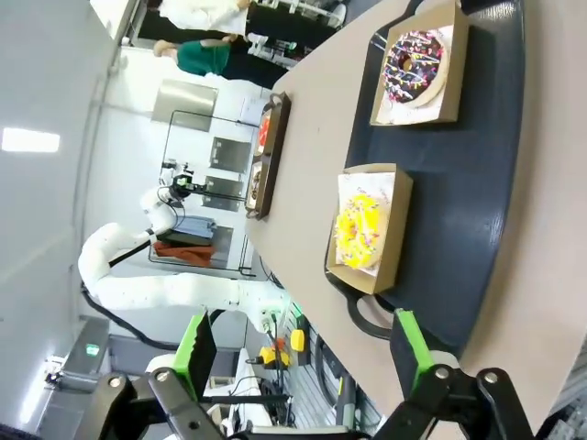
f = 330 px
Where along the depth axis is the yellow donut @ (359,230), counting from the camera?
Answer: 0.40m
Where along the depth axis is the spot at (176,246), counting from the camera?
Answer: 4.09m
Where along the depth axis is the spot at (127,26), counting from the camera?
Answer: 3.43m
Where along the depth axis is the spot at (238,121), counting from the camera?
Answer: 4.09m
